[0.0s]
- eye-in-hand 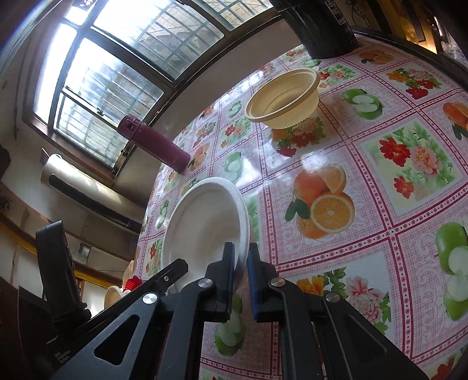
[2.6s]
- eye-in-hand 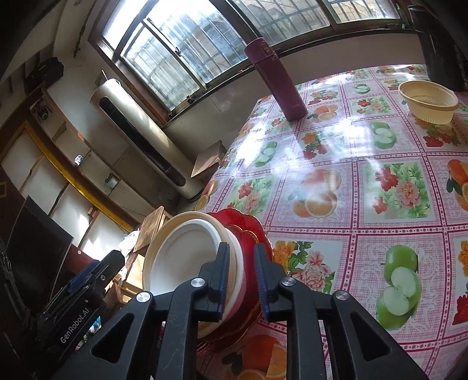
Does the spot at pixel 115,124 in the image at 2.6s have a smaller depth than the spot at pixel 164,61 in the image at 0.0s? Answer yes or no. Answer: no
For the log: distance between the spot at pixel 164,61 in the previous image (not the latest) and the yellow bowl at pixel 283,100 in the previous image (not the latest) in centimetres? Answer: 136.5
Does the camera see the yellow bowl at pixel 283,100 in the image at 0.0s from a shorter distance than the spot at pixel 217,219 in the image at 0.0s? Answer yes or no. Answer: no
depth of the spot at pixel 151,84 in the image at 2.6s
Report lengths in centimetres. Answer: 158.1
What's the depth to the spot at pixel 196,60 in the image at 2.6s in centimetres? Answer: 126.0
